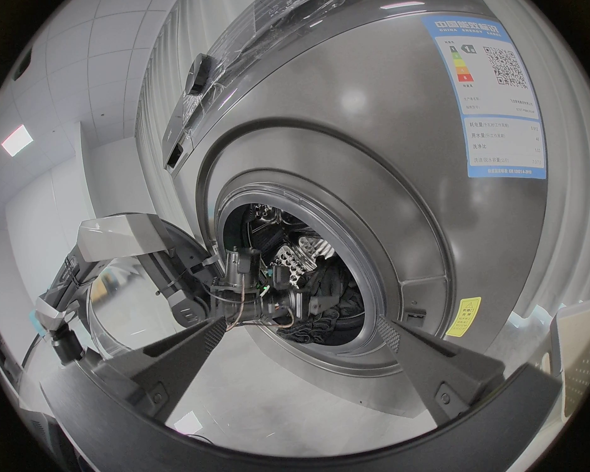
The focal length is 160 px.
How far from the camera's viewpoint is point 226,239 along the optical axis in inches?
12.20

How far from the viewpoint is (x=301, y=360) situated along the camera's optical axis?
0.360m

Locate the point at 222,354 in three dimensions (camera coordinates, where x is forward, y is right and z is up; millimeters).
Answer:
(632, -347, -561)

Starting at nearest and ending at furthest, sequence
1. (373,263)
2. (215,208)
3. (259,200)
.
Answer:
(373,263) → (259,200) → (215,208)

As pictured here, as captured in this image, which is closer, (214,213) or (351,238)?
(351,238)

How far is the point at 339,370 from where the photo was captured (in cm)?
26.9

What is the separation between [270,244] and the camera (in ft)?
1.820

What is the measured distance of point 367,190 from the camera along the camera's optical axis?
0.115m

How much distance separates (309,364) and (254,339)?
0.905 ft

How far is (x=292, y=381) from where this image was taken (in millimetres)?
465

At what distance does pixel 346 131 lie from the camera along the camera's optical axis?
101 millimetres

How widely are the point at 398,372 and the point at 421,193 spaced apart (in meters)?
0.256

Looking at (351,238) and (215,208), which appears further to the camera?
(215,208)

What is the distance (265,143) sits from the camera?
14.8cm

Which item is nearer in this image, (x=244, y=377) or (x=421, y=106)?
(x=421, y=106)

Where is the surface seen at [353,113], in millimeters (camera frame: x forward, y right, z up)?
(91, 39, 83)

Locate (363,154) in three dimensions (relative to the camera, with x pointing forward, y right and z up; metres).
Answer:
(0.103, 0.048, 0.058)

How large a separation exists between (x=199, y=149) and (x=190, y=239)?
0.682ft

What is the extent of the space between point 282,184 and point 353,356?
0.935ft

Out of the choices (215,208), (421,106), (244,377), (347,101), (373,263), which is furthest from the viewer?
(244,377)

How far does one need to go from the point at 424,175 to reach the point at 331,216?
83 millimetres

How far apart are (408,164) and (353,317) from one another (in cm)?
29.9

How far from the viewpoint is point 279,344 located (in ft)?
1.266
